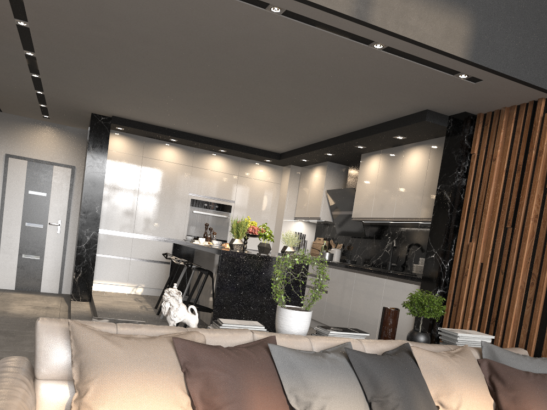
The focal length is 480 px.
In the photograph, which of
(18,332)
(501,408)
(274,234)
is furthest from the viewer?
(274,234)

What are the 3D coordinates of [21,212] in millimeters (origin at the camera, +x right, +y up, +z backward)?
(-3883, -117, -7464)

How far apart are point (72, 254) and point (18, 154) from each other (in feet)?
5.51

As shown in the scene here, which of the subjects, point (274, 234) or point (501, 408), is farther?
point (274, 234)

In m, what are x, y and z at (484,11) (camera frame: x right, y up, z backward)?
(1.39, 1.26, -3.43)

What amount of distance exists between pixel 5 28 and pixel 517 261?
14.4 feet

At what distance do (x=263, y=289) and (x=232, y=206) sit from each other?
334 centimetres

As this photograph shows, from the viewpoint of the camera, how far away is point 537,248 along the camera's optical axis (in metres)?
3.56

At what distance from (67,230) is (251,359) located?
6532 millimetres

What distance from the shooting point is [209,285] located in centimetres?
557

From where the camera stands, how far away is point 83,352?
5.98ft

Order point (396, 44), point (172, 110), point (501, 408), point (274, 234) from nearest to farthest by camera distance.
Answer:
1. point (501, 408)
2. point (396, 44)
3. point (172, 110)
4. point (274, 234)

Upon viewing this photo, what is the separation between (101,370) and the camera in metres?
1.76

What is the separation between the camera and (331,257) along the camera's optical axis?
21.7 ft

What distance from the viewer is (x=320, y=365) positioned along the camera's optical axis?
6.95 ft

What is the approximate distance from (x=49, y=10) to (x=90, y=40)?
0.47m

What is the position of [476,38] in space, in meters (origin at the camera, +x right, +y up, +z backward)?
(1.34, 1.08, -3.40)

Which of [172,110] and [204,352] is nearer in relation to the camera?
[204,352]

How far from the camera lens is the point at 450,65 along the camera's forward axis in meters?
3.49

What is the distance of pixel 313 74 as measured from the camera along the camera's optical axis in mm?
4057

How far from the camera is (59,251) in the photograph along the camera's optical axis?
7.64m

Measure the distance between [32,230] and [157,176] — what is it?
2207 mm
